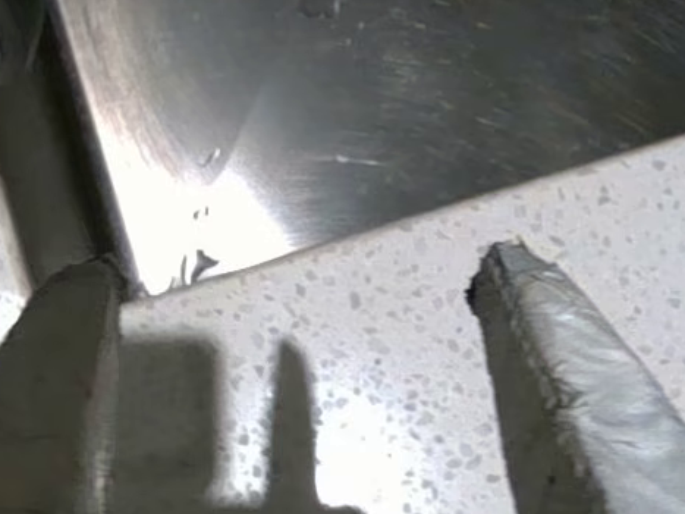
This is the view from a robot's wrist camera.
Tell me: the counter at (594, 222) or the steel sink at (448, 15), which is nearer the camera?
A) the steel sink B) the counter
B
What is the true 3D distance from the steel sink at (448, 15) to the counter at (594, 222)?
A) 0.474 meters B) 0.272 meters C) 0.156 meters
B
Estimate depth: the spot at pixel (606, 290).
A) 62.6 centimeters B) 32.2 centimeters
B
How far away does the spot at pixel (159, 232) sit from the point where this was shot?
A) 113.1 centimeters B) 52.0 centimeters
B
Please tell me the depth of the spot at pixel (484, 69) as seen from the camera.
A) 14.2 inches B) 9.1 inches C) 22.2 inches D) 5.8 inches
C
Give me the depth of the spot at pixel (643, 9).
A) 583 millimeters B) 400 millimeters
A
